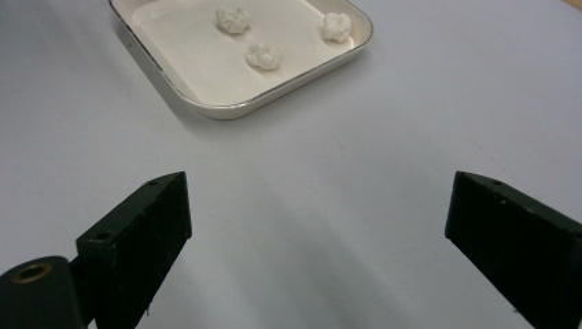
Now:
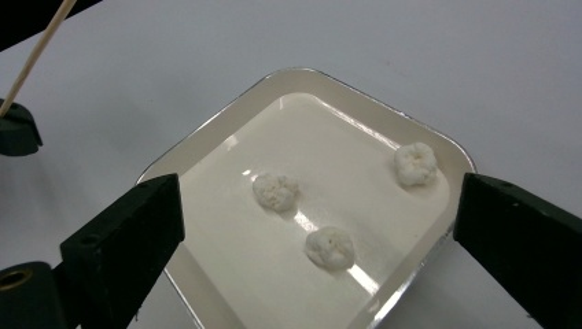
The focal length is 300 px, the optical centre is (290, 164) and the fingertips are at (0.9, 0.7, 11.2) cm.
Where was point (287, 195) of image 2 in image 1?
[242, 20]
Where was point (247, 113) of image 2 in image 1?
out of view
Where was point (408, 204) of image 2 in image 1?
[324, 50]
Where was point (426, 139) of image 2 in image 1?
[348, 13]
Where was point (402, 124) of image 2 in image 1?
[335, 1]
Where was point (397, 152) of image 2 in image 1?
[326, 16]
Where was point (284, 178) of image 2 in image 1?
[242, 9]
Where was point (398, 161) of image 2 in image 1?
[326, 21]
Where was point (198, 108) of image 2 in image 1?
out of view
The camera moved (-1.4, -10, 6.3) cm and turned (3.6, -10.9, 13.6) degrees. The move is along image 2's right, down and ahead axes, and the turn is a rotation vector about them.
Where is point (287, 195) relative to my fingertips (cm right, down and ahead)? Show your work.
Match in image 1: (242, 20)
Lens distortion: small
Corrected for the turn = (242, 20) rotated by (-3.6, 10.9, -13.6) degrees = (271, 53)
Shift in y = 53 - 195 = -142 px
Pixels from centre = 53 - 164 = -111 px
Depth = (focal length * move down - pixels from centre * move ahead) / shift = (300 * (-10) - (-111) * 6.3) / (-142) = (-3000 - (-699.3)) / (-142) = -2300.7 / (-142) = 16.2 cm
Right of the camera = (x - centre x) * depth / focal length = (287 - 290) * 16.2 / 300 = -0.2 cm
Down from the camera = (y - centre y) * depth / focal length = (195 - 164) * 16.2 / 300 = 1.7 cm
Offset = (right, down, depth) - fingertips = (-0.2, 1.7, 16.2) - (0.9, 0.7, 11.2) = (-1.1, 1.0, 5.0) cm
Between the fingers? no
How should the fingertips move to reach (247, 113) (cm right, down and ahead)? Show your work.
Match in image 1: out of view, so can't triangulate
Estimated depth: about 21.2 cm
Right of the camera = (x - centre x) * depth / focal length = (247 - 290) * 21.2 / 300 = -3.0 cm
Down from the camera = (y - centre y) * depth / focal length = (113 - 164) * 21.2 / 300 = -3.6 cm
Offset = (right, down, depth) - fingertips = (-3.0, -3.6, 21.2) - (0.9, 0.7, 11.2) = (-3.9, -4.3, 10.0) cm
Between the fingers? no
